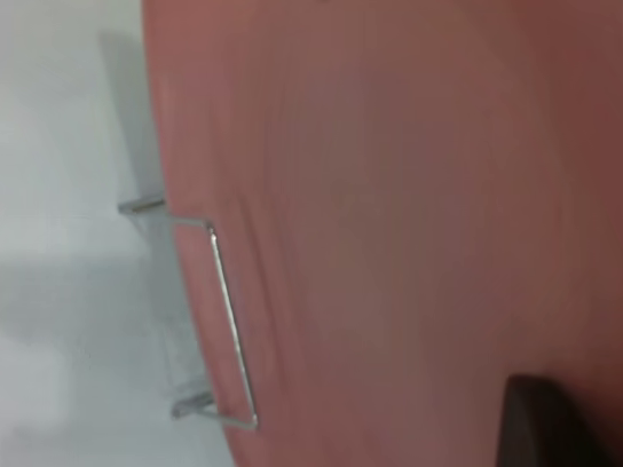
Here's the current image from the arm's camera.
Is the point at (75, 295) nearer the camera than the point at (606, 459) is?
No.

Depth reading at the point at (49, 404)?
Around 10.4 inches.

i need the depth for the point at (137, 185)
Around 11.2 inches.

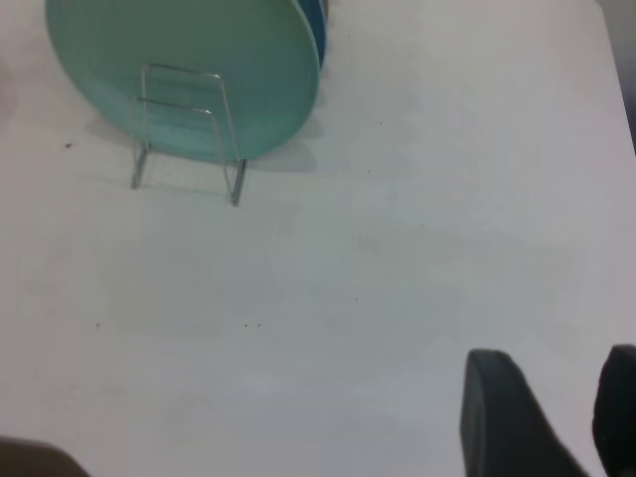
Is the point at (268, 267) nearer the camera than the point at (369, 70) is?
Yes.

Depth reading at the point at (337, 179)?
Around 20.7 inches.

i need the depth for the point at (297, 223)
Around 19.6 inches.

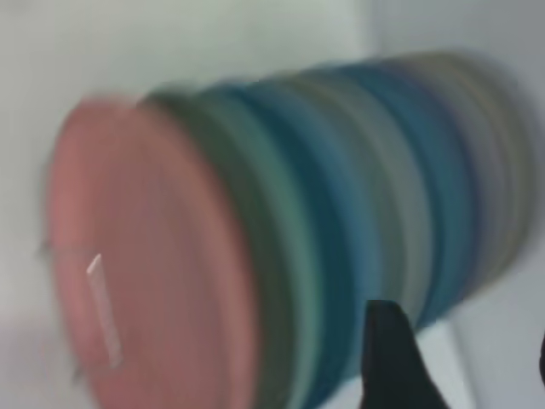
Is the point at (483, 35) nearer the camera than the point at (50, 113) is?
No.

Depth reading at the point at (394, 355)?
Around 3.8 inches.

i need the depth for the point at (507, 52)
Around 16.6 inches.

